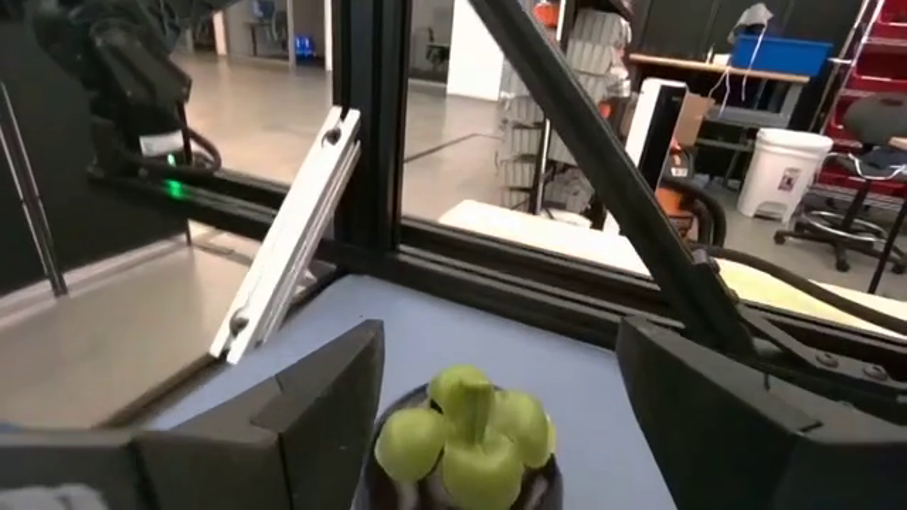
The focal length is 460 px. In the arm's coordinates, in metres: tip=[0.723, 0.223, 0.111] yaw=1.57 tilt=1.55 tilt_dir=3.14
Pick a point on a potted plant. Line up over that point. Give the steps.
Potted plant: at (461, 458)
Where the gripper would land: (492, 402)
Gap right in the image ~ -0.008 m
Gap up in the image ~ -0.014 m
Image right, in the arm's axes = (cos(yaw), sin(yaw)) = (cos(1.57), sin(1.57)) = (0.001, 1.000)
Image up, in the arm's axes = (-sin(yaw), cos(yaw)) = (-1.000, 0.001)
Move = gap right * image right + gap up * image up = -0.008 * (0.001, 1.000) + (-0.014) * (-1.000, 0.001) = (0.014, -0.008) m
Target = tip + move = (0.723, 0.223) + (0.014, -0.008) = (0.737, 0.215) m
Distance to move = sqrt(0.014**2 + (-0.008)**2) = 0.016 m
Lined up before the move (within 0.02 m)? 0.016 < 0.02, so yes
